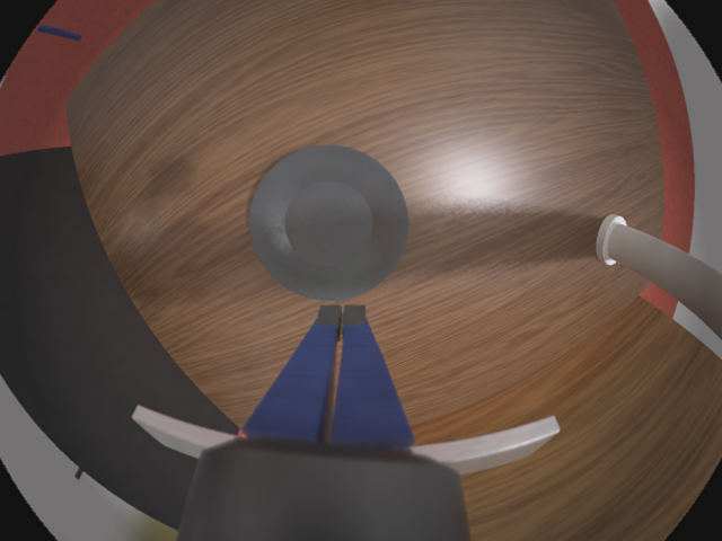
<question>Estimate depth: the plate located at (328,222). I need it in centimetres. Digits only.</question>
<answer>26.9</answer>
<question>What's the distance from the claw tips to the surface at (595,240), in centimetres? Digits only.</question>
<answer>44.7</answer>
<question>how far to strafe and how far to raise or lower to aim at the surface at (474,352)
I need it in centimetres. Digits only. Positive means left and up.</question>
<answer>-18.6, -21.7</answer>
